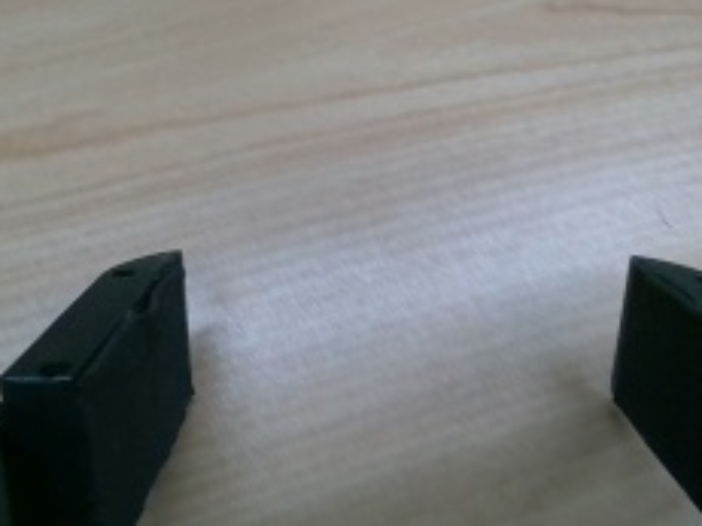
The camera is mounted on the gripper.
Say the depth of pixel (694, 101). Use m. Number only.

0.133

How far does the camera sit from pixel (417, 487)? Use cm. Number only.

9.9

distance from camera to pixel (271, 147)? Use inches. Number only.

4.9

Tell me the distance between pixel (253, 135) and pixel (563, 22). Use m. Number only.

0.071

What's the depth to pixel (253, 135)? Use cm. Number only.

12.4

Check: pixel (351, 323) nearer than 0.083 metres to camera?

Nope.

